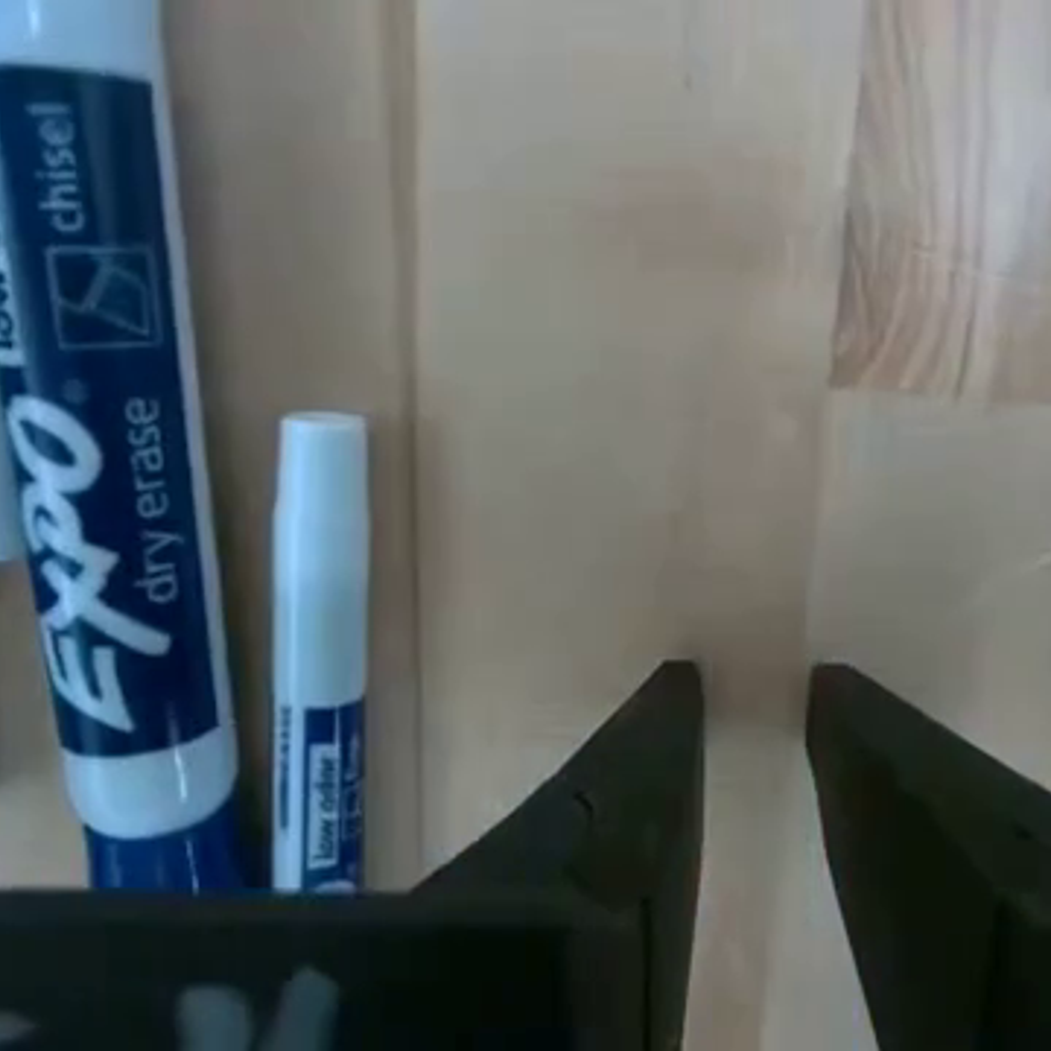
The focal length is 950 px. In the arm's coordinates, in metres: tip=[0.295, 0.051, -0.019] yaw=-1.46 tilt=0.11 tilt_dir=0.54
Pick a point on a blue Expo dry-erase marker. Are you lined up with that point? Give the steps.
Blue Expo dry-erase marker: pixel (103, 439)
Going straight down, the gripper lands at: (759, 692)
Offset right in the image ≈ -0.061 m
Offset up in the image ≈ 0.032 m
Image right, in the arm's axes = (cos(yaw), sin(yaw)) = (cos(-1.46), sin(-1.46)) = (0.111, -0.994)
Image up, in the arm's axes = (-sin(yaw), cos(yaw)) = (0.994, 0.111)
Move = offset right × image right + offset up × image up = -0.061 × (0.111, -0.994) + 0.032 × (0.994, 0.111) = (0.025, 0.064) m
Target = tip + move = (0.295, 0.051) + (0.025, 0.064) = (0.320, 0.115) m
Distance to move = √(0.025² + 0.064²) = 0.069 m
Lined up (within 0.02 m)? 0.069 ≥ 0.02, so no
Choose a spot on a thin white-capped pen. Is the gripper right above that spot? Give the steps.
Thin white-capped pen: pixel (319, 632)
Going straight down, the gripper lands at: (759, 692)
Offset right in the image ≈ -0.046 m
Offset up in the image ≈ 0.011 m
Image right, in the arm's axes = (cos(yaw), sin(yaw)) = (cos(-1.46), sin(-1.46)) = (0.111, -0.994)
Image up, in the arm's axes = (-sin(yaw), cos(yaw)) = (0.994, 0.111)
Move = offset right × image right + offset up × image up = -0.046 × (0.111, -0.994) + 0.011 × (0.994, 0.111) = (0.006, 0.047) m
Target = tip + move = (0.295, 0.051) + (0.006, 0.047) = (0.301, 0.098) m
Distance to move = √(0.006² + 0.047²) = 0.047 m
Lined up (within 0.02 m)? 0.047 ≥ 0.02, so no
